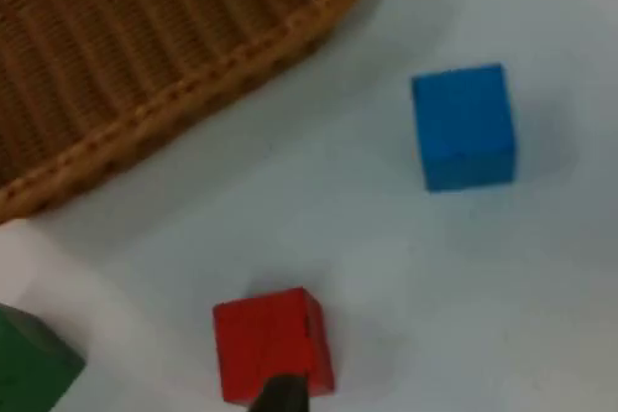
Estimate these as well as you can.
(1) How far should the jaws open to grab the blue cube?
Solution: 47 mm
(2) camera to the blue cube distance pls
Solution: 391 mm
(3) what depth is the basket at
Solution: 491 mm
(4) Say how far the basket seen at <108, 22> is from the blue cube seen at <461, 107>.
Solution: 246 mm
